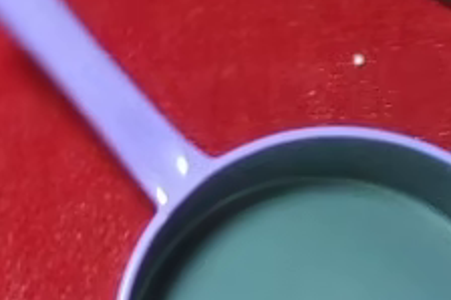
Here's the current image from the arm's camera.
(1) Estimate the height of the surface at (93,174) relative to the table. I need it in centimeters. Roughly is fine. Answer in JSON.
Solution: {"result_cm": 0}
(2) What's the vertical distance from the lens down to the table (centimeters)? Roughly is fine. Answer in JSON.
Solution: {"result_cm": 40}
